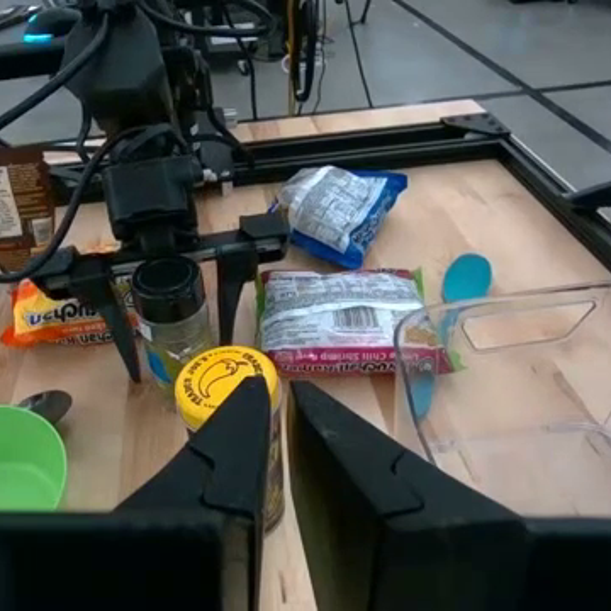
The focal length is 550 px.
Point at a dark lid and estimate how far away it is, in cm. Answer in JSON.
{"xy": [168, 287], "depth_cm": 32.6}
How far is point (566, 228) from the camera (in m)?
0.516
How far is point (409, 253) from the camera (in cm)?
50.6
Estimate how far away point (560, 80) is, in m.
3.238
